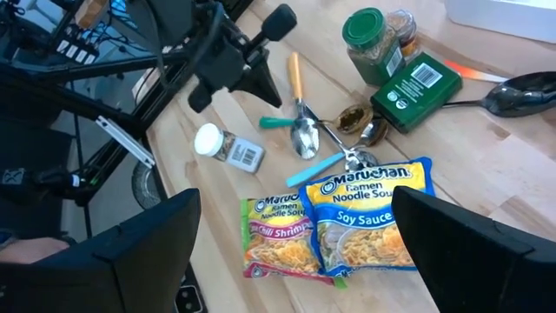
From the camera's perspective, is 'to the right of the herb jar at (400, 18)' a wrong description of where the white-lidded spice jar at (219, 144) is?
A. yes
B. no
A.
Suppose the herb jar at (400, 18) was accidentally set down in the white-lidded spice jar at (219, 144)'s spot. To return it, should it go left or right in this view?
A. left
B. right
B.
